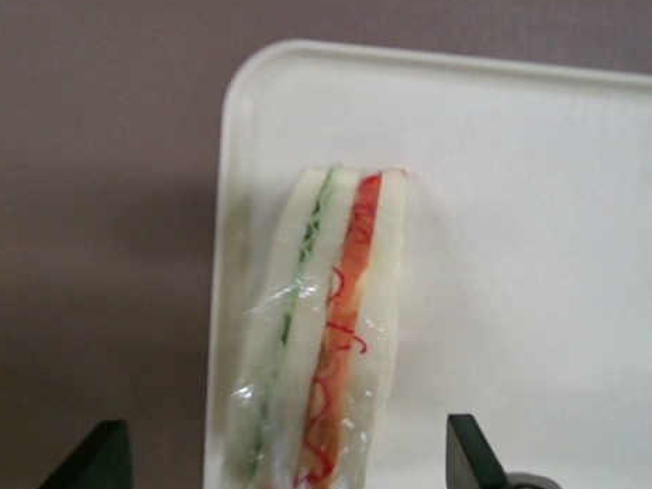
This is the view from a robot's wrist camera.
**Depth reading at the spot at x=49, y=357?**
294 mm

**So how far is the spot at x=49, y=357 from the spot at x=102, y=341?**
31 mm

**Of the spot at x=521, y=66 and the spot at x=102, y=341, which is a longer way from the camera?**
the spot at x=102, y=341

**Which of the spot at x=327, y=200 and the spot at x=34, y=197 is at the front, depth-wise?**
the spot at x=327, y=200

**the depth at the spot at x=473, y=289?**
254 mm

